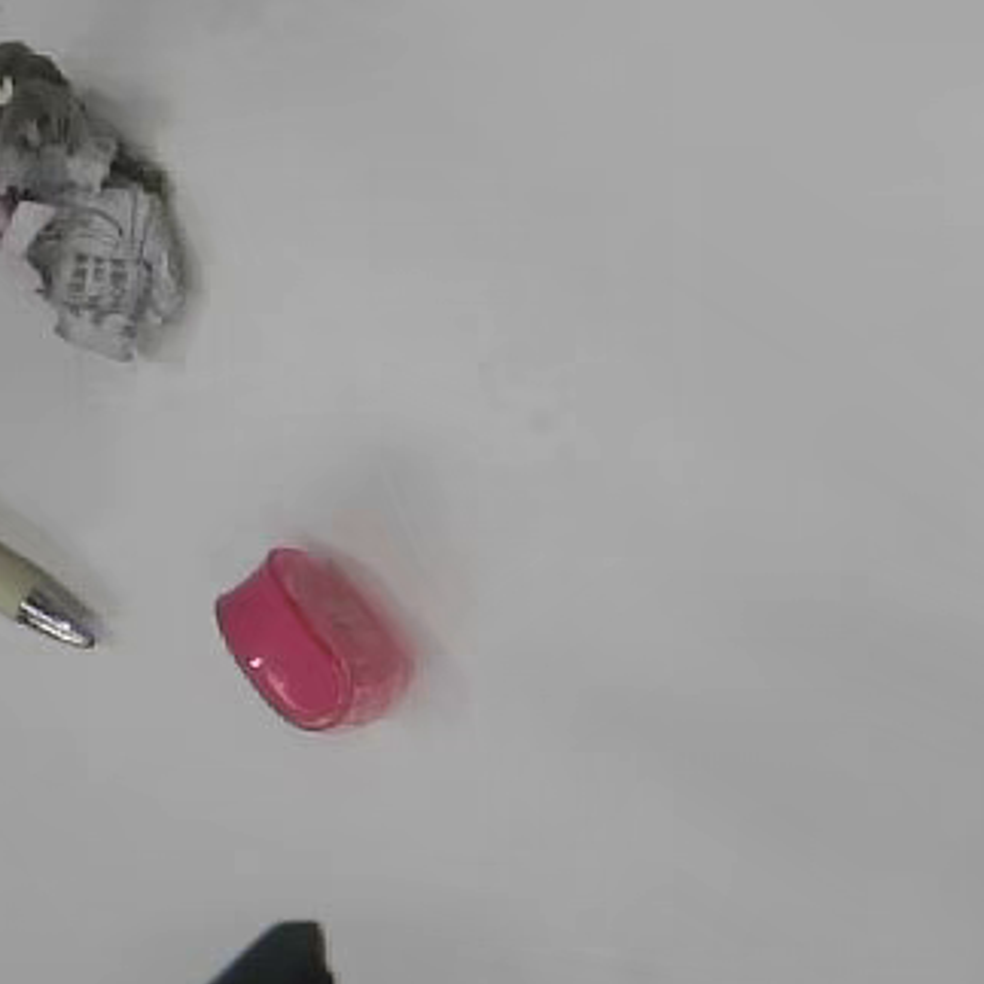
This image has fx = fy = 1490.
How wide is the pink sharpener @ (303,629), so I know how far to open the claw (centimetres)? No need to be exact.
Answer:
4
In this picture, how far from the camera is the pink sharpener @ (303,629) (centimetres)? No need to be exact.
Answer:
30
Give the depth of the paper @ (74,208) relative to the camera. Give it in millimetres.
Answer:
317
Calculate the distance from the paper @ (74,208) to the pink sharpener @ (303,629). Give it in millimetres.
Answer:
105
